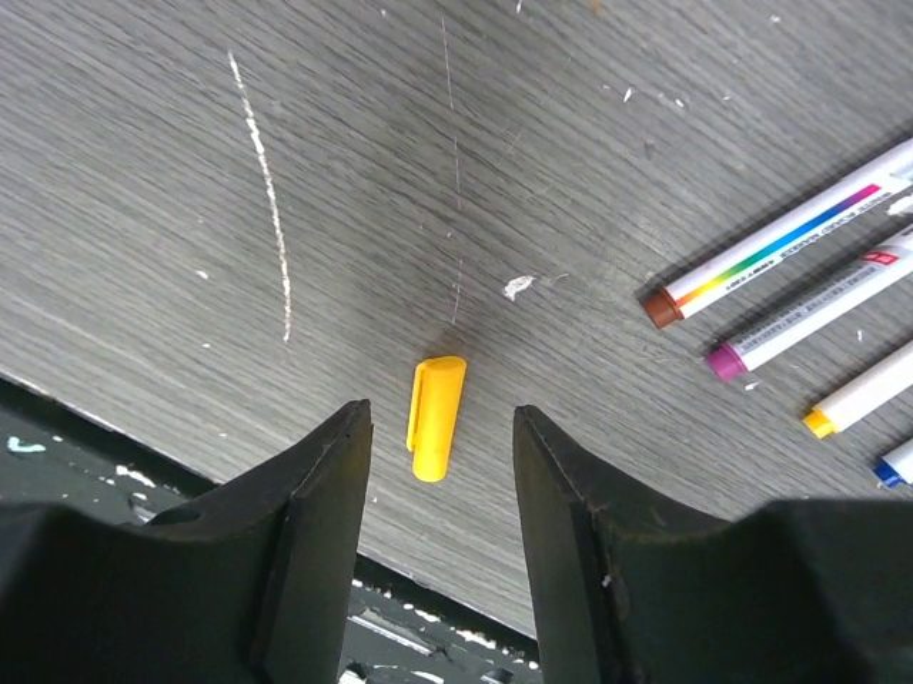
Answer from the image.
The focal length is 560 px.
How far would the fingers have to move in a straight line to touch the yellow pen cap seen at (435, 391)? About 0.019 meters.
